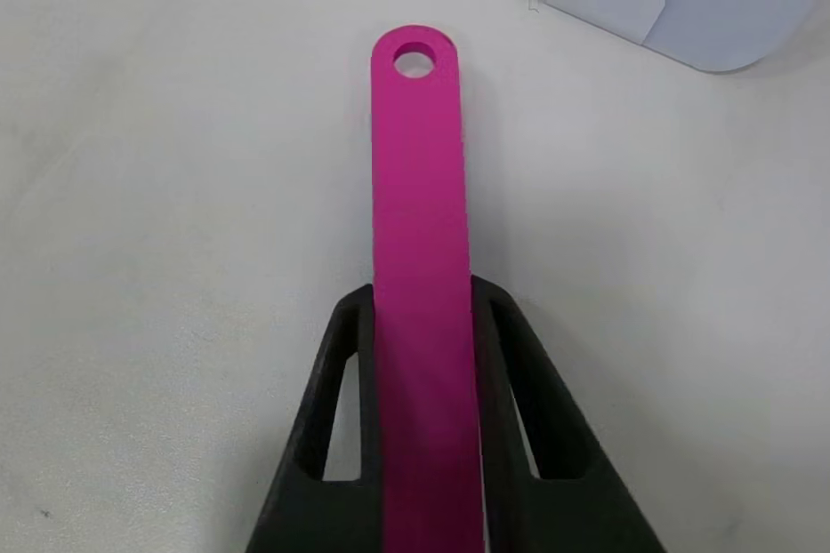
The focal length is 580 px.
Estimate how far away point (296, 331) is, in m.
0.128
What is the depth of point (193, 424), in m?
0.123
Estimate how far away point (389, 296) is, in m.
0.118
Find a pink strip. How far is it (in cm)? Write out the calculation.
Location: (418, 179)
Edges: (373, 306), (471, 303)
Apparent size = √((471 − 373)² + (306 − 303)²) = 98 px
Actual size ≈ 2.0 cm
Distance from the camera = focal length × actual size ÷ apparent size = 580 × 2.0 ÷ 98 = 11.8 cm
